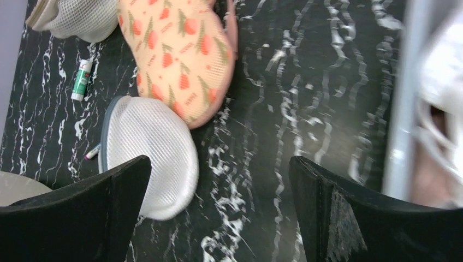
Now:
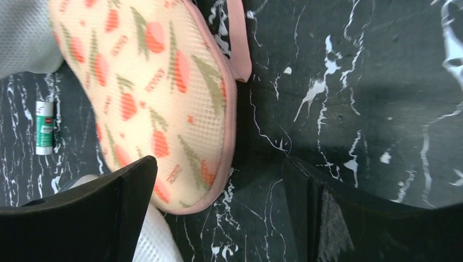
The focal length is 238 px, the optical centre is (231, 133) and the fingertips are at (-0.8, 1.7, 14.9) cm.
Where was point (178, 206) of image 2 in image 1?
[189, 120]
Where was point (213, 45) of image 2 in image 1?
[225, 33]
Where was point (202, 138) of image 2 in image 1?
[213, 77]
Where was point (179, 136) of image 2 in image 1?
[198, 76]
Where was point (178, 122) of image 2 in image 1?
[199, 69]
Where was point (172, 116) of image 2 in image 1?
[195, 66]
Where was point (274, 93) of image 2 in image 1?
[256, 56]
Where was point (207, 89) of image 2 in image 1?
[220, 53]
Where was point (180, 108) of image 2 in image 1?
[201, 62]
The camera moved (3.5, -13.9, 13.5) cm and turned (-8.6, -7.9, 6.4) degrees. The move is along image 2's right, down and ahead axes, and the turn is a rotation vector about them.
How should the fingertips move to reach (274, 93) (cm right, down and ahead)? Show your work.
Match in image 1: (256, 56)
Lens distortion: small
Without the rotation = (256, 56) rotated by (8.6, 7.9, -6.4) degrees = (281, 7)
Shift in y = 7 − 93 = -86 px
Pixels from centre = 7 − 133 = -126 px
Depth = (focal length × move down − pixels from centre × move ahead) / shift = (238 × (-13.9) − (-126) × 13.5) / (-86) = (-3308.2 − (-1701)) / (-86) = -1607.2 / (-86) = 18.7 cm
Right of the camera = (x − centre x) × depth / focal length = (274 − 231) × 18.7 / 238 = 3.4 cm
Down from the camera = (y − centre y) × depth / focal length = (93 − 133) × 18.7 / 238 = -3.1 cm
From the fingertips = (right, down, depth) − fingertips = (3.4, -3.1, 18.7) − (-0.8, 1.7, 14.9) = (4.2, -4.8, 3.8) cm
Would closing now pinch that exact spot? no
